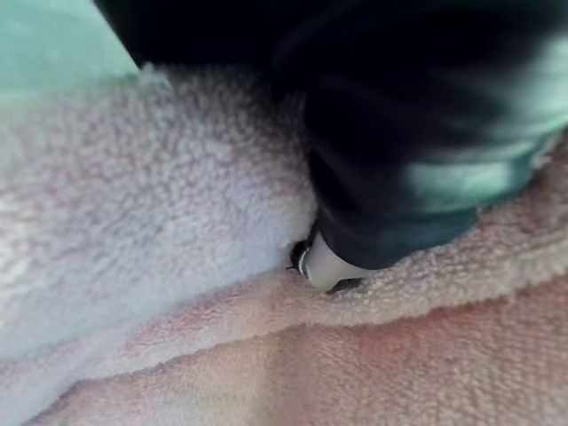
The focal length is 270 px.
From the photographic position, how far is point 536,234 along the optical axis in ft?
0.265

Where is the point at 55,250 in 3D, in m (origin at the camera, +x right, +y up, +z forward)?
(-0.057, -0.007, 0.066)

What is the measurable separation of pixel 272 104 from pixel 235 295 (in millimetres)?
66

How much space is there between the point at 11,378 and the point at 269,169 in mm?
112

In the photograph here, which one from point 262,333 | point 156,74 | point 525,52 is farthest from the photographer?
point 262,333

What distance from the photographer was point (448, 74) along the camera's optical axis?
4.5 cm

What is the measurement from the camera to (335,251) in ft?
0.251

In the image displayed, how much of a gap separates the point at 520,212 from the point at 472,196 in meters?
0.037

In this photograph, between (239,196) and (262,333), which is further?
(262,333)

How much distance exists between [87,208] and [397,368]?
98mm

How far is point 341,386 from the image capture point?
91 mm

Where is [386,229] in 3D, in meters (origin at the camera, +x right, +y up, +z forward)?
(0.024, -0.002, 0.069)

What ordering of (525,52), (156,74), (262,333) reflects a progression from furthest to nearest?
(262,333) → (156,74) → (525,52)

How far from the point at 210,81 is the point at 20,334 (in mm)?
85

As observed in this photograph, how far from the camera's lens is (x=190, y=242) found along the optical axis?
0.080 m

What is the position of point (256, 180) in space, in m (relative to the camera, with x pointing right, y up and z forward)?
(-0.010, 0.012, 0.078)

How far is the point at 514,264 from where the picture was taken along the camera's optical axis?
8.2 centimetres

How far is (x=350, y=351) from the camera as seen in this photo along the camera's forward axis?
0.093 meters

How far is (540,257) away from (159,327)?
0.130 meters

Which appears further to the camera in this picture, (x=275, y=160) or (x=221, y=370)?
(x=221, y=370)

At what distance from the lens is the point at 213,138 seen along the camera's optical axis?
7.3 cm

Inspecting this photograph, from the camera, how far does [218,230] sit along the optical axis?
0.267 feet

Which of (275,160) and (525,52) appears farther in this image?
(275,160)
